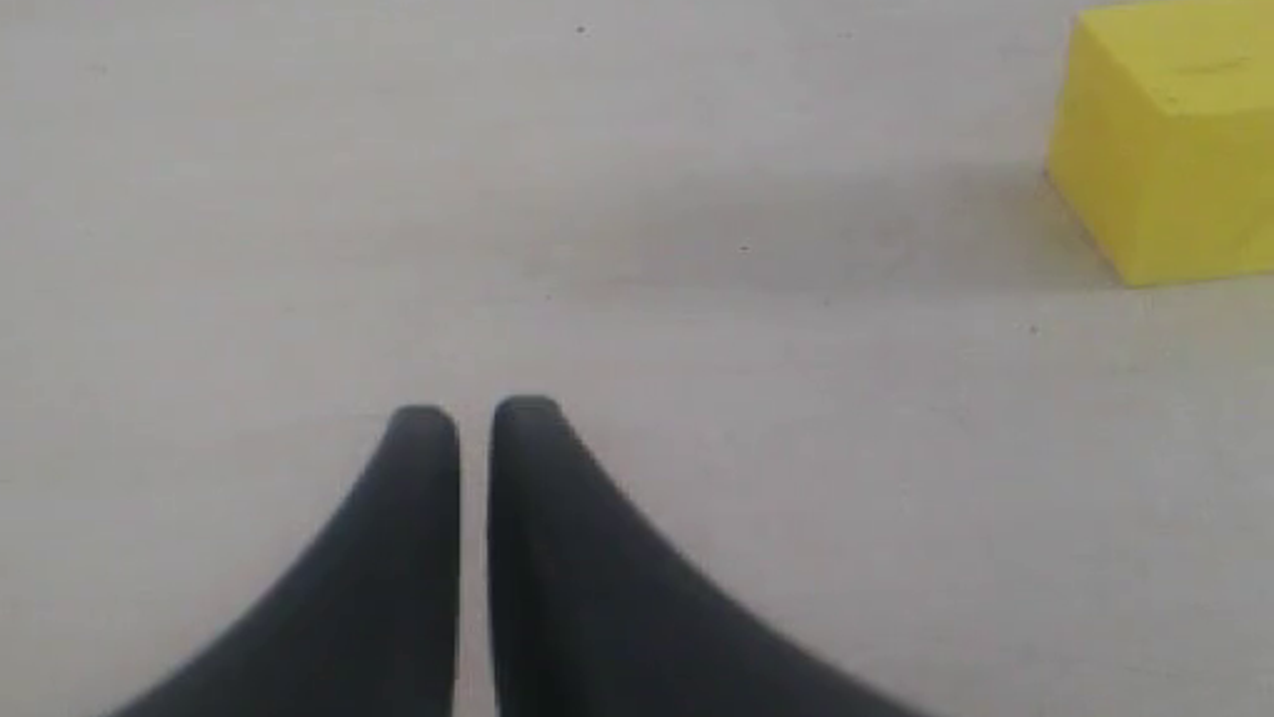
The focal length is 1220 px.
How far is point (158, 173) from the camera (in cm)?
46.0
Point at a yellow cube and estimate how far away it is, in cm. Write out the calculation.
Pixel: (1175, 133)
Opposite edges: (1160, 1), (1160, 283)
Size in the image = 283 - 1 = 282 px
Physical size ~ 8.3 cm
Distance = focal length * physical size / size in the image = 1220 * 8.3 / 282 = 35.9 cm
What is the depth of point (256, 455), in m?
0.339
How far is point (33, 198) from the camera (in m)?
0.455
